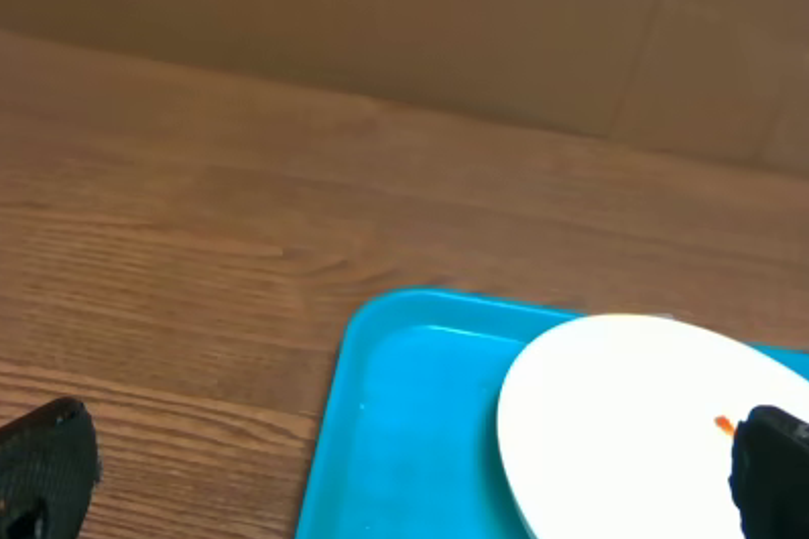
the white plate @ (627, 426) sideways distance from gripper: right: 4.0 inches
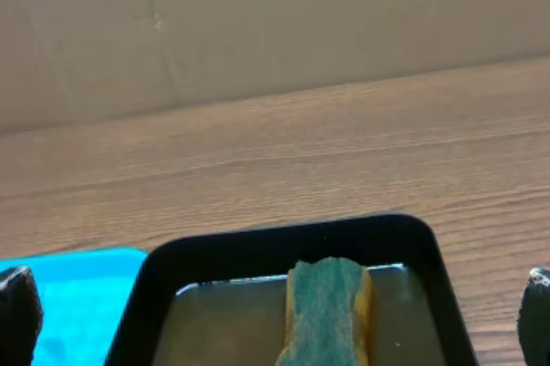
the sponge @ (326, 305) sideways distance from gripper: right: 1.1 inches
